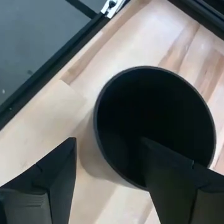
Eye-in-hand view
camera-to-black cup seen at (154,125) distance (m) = 0.18
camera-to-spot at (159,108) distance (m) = 0.16
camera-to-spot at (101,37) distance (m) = 0.29
